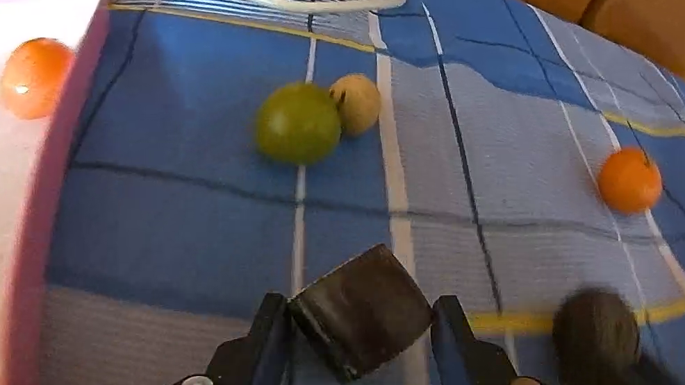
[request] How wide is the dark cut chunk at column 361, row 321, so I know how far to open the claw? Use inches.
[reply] 1.3 inches
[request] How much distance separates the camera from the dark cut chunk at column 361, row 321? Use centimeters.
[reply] 10.6 centimeters
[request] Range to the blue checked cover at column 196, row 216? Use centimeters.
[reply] 14.5 centimeters
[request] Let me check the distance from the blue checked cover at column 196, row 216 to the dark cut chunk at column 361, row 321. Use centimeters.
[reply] 7.4 centimeters
